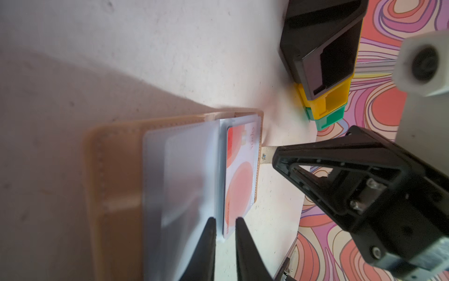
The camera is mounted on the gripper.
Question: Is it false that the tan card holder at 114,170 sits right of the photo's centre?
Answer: yes

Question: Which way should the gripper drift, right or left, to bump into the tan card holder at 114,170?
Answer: left

